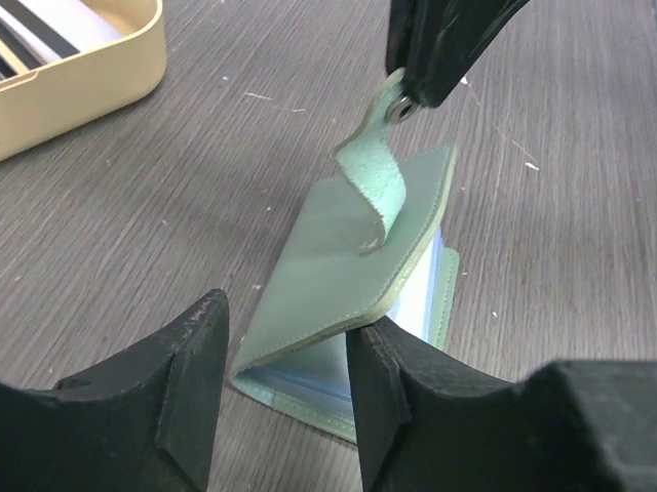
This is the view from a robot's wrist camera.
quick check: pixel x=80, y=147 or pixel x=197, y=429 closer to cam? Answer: pixel x=197, y=429
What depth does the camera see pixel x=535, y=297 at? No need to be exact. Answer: 22 centimetres
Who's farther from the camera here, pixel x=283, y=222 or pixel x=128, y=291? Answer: pixel x=283, y=222
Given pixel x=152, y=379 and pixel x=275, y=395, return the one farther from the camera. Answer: pixel x=275, y=395
